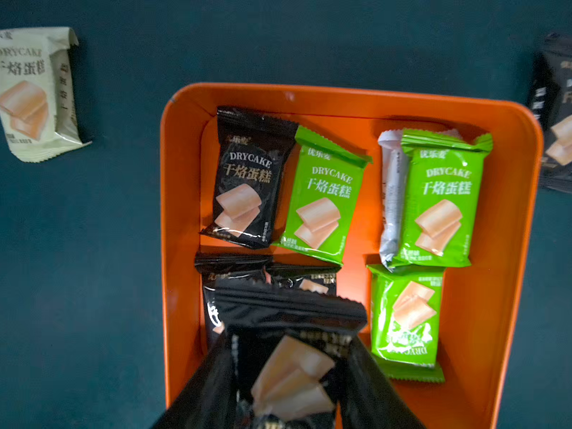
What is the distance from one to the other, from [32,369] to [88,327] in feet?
0.195

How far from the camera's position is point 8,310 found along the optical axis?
0.188 metres

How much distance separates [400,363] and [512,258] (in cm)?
9.8

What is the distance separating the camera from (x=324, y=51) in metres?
0.155

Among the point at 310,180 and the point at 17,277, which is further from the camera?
the point at 17,277

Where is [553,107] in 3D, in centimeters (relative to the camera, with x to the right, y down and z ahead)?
(16.3, -6.1, 14.2)

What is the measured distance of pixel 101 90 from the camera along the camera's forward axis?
163mm

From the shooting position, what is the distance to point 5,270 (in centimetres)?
18.4

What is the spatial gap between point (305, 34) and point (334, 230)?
0.121 metres

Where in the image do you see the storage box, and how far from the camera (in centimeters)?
(523, 230), 11.4 centimeters

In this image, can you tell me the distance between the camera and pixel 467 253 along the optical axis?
143mm

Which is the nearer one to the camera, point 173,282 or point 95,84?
point 173,282

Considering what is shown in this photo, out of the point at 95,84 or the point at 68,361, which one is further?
the point at 68,361

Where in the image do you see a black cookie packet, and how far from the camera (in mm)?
(289,308), 77 mm

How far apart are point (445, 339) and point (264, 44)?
0.228 metres

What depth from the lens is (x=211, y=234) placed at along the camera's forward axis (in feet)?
0.520

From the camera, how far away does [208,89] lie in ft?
0.374

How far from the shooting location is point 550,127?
0.472 ft

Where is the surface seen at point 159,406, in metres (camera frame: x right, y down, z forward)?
(-0.102, 0.145, 0.199)
